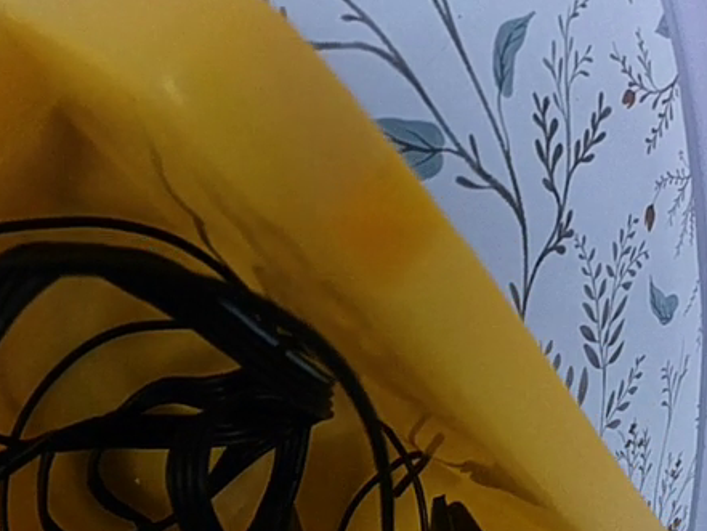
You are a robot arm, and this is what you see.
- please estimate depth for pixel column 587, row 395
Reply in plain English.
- Maybe 176 mm.
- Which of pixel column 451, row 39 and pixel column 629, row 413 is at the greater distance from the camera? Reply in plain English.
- Farther: pixel column 629, row 413
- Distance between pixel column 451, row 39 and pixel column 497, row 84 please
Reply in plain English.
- 18 mm
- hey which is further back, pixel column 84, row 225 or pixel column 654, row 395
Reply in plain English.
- Pixel column 654, row 395 is more distant.
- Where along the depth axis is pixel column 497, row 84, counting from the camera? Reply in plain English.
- Close to 136 mm.
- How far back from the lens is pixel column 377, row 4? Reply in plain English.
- The depth is 117 mm.
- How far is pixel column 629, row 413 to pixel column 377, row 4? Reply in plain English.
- That's roughly 175 mm.
